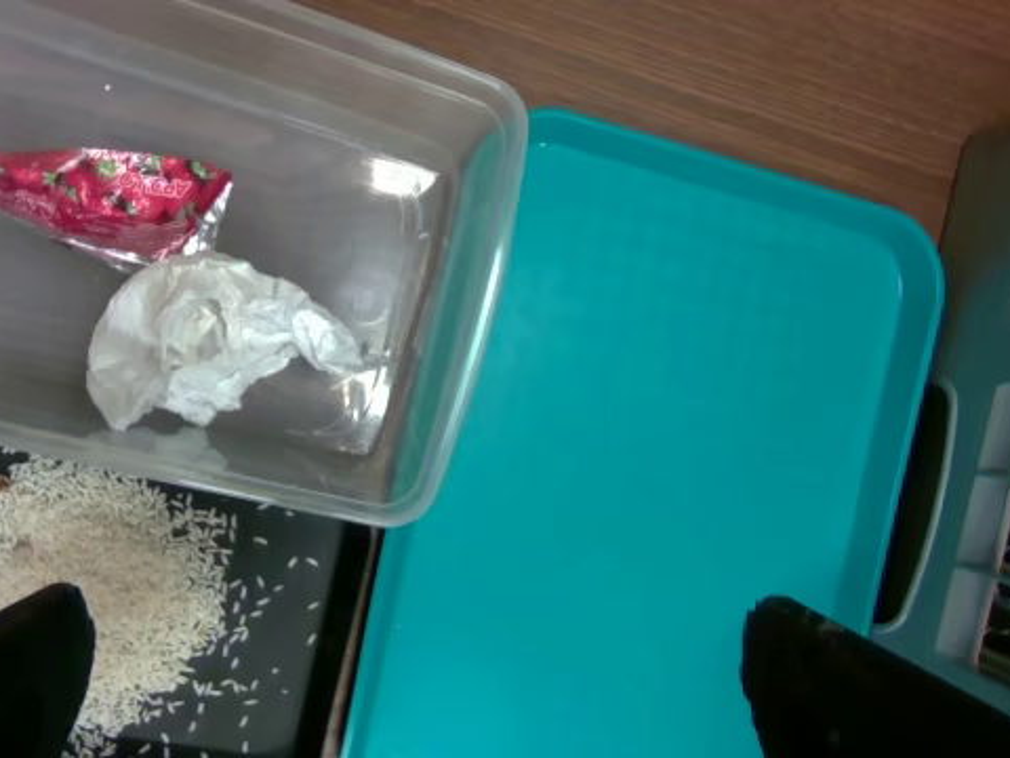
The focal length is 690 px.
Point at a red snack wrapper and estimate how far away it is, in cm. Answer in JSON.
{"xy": [131, 207], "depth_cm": 32.6}
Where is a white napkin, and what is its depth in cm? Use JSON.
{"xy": [205, 327], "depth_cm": 32.4}
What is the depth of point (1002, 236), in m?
0.392
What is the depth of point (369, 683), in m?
0.371
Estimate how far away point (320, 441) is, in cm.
36.7
